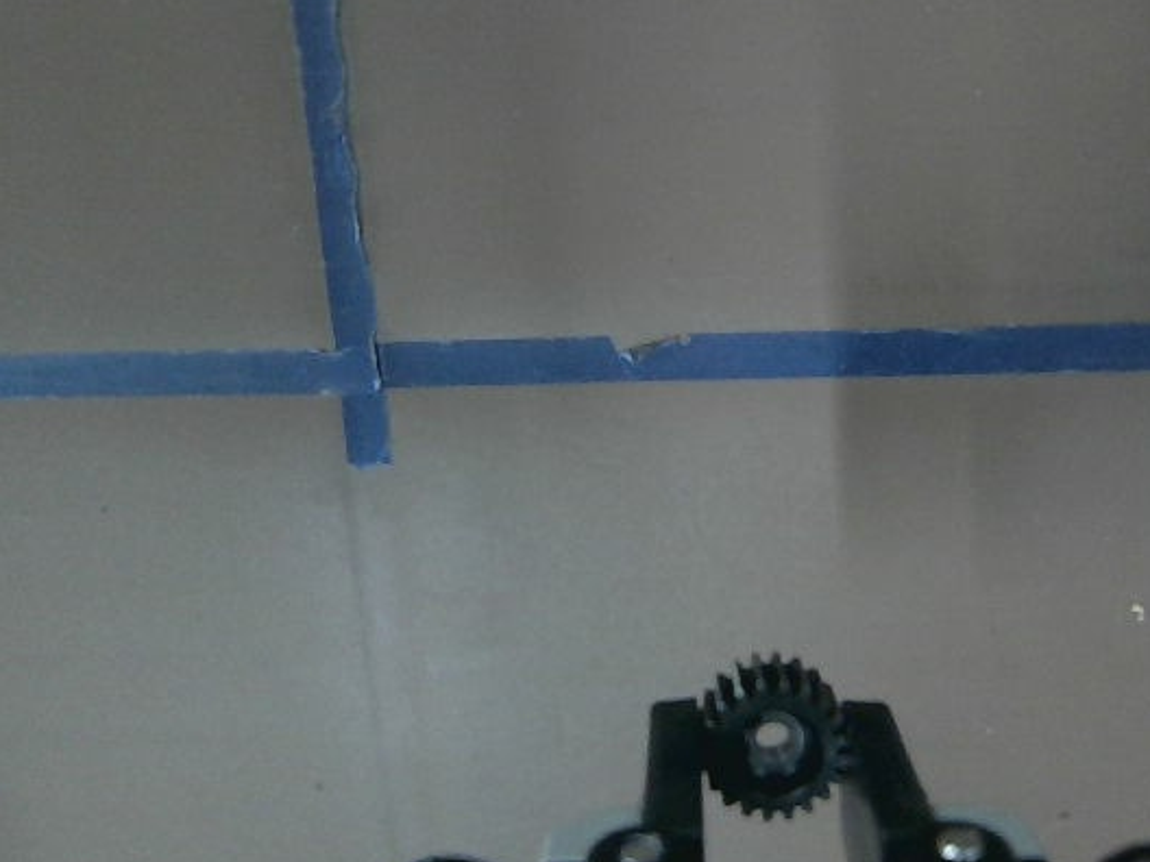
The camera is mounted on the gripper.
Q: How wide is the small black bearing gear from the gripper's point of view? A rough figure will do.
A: About 2 cm, judging by the image.
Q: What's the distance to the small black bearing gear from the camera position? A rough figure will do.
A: Looks like 15 cm.
